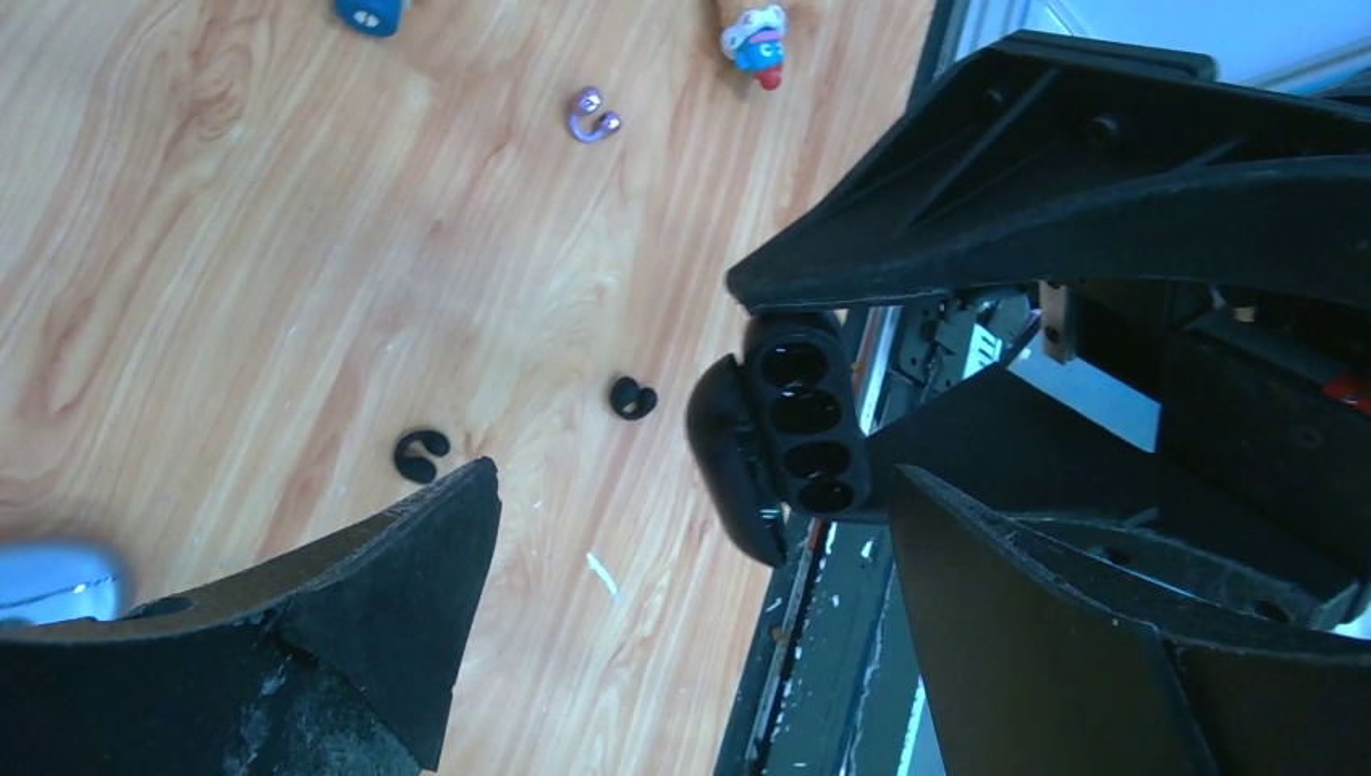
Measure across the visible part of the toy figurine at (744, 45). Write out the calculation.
Actual size ≈ 3.6 cm
Endpoints: (721, 45), (781, 45)
Size in pixels = 781 - 721 = 60 px
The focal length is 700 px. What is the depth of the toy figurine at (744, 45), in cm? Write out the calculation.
Depth = focal length × actual size / size in pixels = 700 × 3.6 / 60 = 42.0 cm
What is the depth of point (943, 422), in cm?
20.4
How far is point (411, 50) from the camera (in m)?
0.339
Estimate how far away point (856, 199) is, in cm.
15.7
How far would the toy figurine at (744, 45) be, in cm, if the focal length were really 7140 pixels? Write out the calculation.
Depth = focal length × actual size / size in pixels = 7140 × 3.6 / 60 = 428.4 cm
